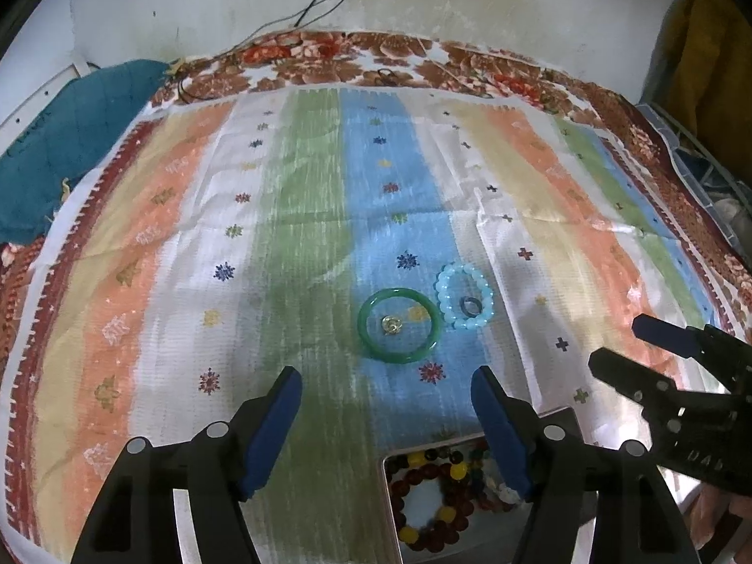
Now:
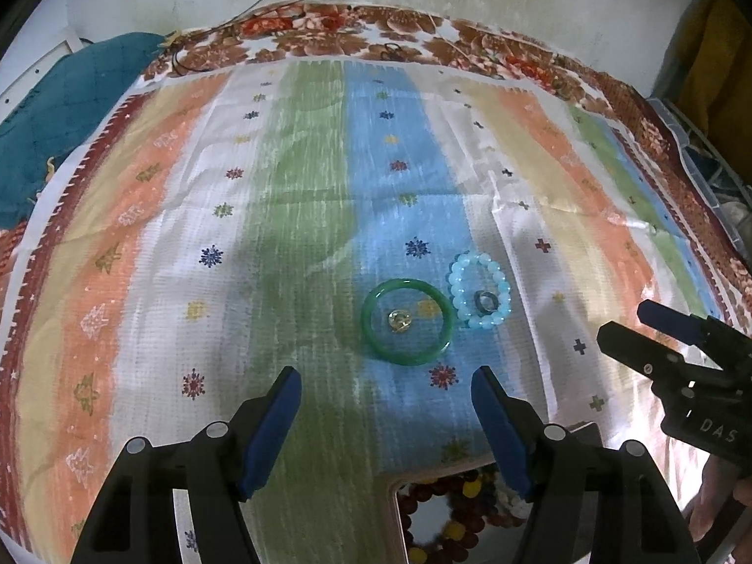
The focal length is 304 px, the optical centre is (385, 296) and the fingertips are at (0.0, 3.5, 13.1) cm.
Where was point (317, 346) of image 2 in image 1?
[319, 348]
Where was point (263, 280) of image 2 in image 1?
[271, 292]
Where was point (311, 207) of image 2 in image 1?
[313, 227]
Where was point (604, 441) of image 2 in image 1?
[588, 430]
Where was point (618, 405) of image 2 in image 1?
[603, 398]
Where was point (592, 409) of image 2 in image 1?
[576, 401]
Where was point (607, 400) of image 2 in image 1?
[592, 393]
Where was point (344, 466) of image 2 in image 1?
[343, 452]
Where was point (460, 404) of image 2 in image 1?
[447, 396]
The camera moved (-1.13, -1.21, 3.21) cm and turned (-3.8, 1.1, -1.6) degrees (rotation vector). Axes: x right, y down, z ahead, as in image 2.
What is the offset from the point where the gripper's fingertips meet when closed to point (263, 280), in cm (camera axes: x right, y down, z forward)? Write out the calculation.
In image 1: (271, 292)
Lens distortion: small
Without the rotation = (271, 292) rotated by (3.8, -1.1, 1.6) degrees = (264, 268)
Disparity in y = 268 - 280 = -12 px
Pixels from centre = 268 - 296 = -28 px
Depth = (focal length · move down - pixels from centre · move ahead) / disparity = (304 · (-1.21) - (-28) · 3.21) / (-12) = (-367.84 - (-89.88)) / (-12) = -277.96 / (-12) = 23.2 cm
Right of the camera ≈ -9.9 cm
Down from the camera ≈ -1.3 cm
Offset = (right, down, depth) - fingertips = (-9.9, -1.3, 23.2) - (0.0, 3.5, 13.1) = (-9.9, -4.8, 10.1) cm
Between the fingers? no
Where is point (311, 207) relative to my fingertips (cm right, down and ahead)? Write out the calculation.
In image 1: (313, 227)
Lens distortion: small
Without the rotation = (313, 227) rotated by (3.8, -1.1, 1.6) degrees = (308, 203)
Disparity in y = 203 - 207 = -4 px, too small to triangulate
Estimated depth ≈ 27.9 cm
Right of the camera ≈ -7.2 cm
Down from the camera ≈ -8.6 cm
Offset = (right, down, depth) - fingertips = (-7.2, -8.6, 27.9) - (0.0, 3.5, 13.1) = (-7.2, -12.1, 14.8) cm
Between the fingers? no
